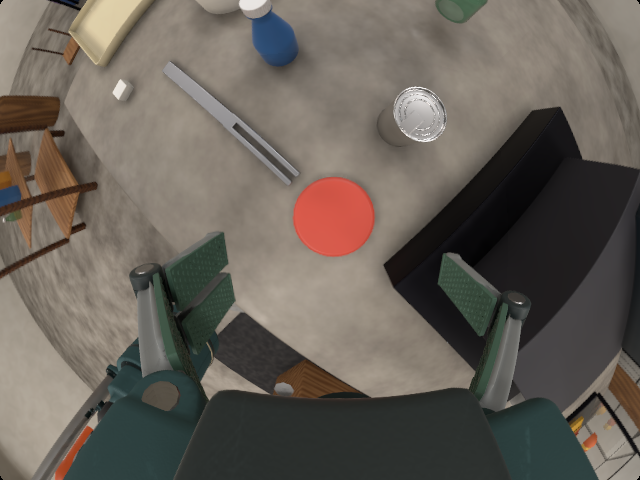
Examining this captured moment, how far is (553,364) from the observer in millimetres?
150

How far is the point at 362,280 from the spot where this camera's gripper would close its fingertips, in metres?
0.19

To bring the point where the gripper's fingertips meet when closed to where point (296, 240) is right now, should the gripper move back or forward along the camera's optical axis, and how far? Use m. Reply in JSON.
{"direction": "forward", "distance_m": 0.167}

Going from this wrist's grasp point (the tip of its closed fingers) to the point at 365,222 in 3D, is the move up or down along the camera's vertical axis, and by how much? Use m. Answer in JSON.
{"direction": "up", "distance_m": 0.046}

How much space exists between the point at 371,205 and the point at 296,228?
107 mm

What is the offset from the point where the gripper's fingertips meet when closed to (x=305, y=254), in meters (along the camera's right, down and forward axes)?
(-0.032, -0.001, 0.173)

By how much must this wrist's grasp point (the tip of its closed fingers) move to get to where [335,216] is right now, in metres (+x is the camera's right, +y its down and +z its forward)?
(0.009, -0.054, 0.145)

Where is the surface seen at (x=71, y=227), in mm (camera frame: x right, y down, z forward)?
(-2048, -103, 1208)

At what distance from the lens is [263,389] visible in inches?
71.32

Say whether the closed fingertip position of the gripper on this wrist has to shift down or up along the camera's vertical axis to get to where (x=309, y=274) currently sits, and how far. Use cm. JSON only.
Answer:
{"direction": "down", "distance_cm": 3.0}

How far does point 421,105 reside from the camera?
0.20 meters

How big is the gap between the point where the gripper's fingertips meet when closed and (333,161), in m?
0.18

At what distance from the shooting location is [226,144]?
30.1 centimetres

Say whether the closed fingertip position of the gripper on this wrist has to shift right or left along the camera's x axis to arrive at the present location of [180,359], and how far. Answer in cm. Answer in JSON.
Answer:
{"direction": "left", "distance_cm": 5.1}

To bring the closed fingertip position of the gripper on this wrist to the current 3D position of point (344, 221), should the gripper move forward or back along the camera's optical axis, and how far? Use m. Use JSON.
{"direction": "forward", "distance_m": 0.146}

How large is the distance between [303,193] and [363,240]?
10.4 cm

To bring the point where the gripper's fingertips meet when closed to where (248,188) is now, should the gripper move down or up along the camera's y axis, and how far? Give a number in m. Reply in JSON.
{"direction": "up", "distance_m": 0.094}

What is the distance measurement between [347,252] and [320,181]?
0.10m

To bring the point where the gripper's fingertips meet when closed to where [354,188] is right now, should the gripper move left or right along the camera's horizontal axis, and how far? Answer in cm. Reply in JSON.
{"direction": "right", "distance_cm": 3.4}

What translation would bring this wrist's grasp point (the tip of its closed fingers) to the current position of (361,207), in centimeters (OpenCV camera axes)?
(4.4, -6.5, 13.9)
